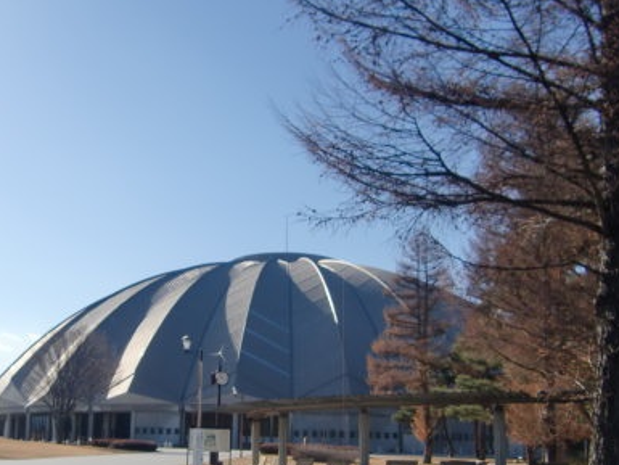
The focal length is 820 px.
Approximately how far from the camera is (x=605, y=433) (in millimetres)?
7703

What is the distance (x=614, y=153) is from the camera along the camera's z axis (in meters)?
7.42

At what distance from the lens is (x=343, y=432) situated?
72.6m

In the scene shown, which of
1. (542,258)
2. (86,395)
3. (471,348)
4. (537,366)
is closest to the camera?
(542,258)

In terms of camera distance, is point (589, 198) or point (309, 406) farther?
point (309, 406)

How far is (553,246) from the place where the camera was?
10.2 m

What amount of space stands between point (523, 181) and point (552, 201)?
1.34ft

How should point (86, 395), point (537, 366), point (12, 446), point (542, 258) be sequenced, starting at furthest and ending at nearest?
1. point (86, 395)
2. point (12, 446)
3. point (537, 366)
4. point (542, 258)

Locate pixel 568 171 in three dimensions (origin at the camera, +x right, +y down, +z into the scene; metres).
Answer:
(2.39, -0.56, 7.84)

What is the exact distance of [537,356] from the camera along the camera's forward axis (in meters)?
25.8

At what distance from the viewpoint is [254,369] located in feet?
250

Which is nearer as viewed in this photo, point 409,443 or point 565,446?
point 565,446

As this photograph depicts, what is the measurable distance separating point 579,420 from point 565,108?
80.6 ft

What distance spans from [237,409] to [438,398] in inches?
409

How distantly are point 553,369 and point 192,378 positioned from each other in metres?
55.2

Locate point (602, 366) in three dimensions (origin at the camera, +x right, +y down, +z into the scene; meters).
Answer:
(2.75, 1.26, 7.87)

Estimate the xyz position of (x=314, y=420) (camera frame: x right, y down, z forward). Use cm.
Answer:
(44, 1714, 7399)

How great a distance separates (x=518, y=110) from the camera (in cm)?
784

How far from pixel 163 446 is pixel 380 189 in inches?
2643

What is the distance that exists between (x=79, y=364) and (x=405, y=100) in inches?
2668

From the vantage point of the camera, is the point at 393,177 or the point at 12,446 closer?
the point at 393,177

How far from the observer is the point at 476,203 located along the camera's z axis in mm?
8240

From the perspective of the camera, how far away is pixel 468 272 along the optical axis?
956 centimetres
